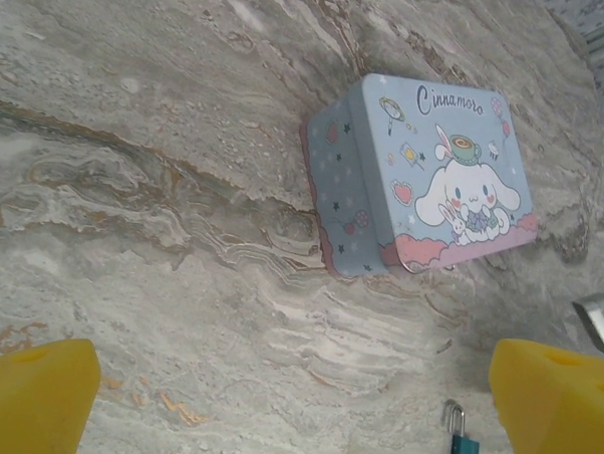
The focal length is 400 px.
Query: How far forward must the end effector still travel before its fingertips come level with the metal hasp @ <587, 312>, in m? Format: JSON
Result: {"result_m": 0.168}
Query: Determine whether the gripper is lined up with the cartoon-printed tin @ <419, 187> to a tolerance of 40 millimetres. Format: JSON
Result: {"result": false}
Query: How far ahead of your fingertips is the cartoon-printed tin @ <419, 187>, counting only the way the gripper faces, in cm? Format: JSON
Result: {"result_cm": 16.7}
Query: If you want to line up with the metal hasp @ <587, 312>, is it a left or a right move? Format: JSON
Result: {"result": "right"}
